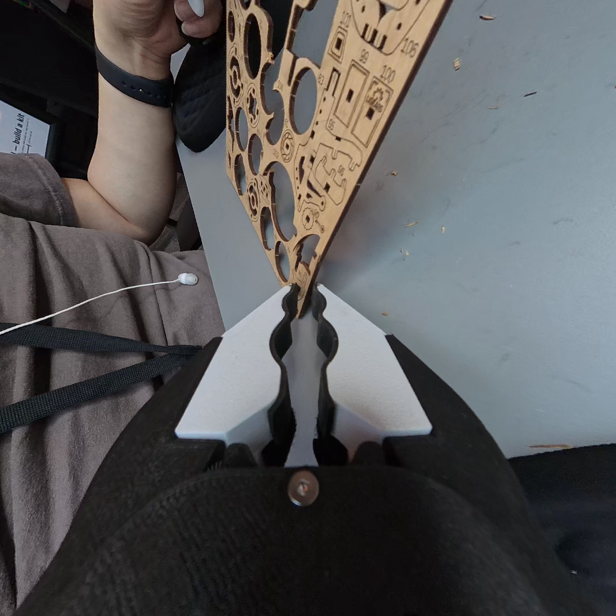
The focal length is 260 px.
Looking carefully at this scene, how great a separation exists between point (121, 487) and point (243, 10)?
0.217 metres

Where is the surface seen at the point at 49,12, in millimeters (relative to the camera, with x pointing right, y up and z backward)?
(-451, 516, -451)

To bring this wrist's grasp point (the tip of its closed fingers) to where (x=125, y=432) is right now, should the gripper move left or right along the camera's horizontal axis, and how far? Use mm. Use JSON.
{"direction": "left", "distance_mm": 44}

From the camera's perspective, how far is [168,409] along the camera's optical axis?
0.069m

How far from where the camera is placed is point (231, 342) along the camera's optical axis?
92 millimetres

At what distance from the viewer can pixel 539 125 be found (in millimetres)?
106

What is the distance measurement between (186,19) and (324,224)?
236mm

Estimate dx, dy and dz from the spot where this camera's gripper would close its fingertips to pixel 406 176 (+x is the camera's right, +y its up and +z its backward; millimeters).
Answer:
(54, 57, 16)

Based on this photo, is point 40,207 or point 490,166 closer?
point 490,166

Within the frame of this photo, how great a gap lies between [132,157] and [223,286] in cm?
24.5

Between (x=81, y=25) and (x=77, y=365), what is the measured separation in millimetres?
688

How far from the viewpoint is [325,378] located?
7.8cm

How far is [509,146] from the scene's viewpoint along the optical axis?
0.366 ft

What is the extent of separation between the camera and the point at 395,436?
6.3cm

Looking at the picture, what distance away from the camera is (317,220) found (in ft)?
0.373

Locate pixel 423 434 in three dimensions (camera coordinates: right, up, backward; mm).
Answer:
(28, -31, -64)

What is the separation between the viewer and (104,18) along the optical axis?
0.215m

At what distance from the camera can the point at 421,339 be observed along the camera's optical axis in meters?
0.122

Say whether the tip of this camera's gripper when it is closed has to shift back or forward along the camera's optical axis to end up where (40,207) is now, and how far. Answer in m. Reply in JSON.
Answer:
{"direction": "forward", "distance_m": 0.134}

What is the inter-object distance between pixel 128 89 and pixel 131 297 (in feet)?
0.709

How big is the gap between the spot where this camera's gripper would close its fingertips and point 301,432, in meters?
0.088

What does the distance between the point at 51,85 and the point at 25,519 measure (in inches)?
50.36

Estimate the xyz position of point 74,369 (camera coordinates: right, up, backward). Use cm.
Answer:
(-17.8, -4.7, -19.7)

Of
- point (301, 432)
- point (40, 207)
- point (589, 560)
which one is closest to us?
point (589, 560)

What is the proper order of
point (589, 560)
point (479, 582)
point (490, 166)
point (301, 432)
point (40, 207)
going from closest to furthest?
point (479, 582)
point (589, 560)
point (490, 166)
point (301, 432)
point (40, 207)

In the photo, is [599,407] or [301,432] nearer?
[599,407]

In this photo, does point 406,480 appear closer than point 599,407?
Yes
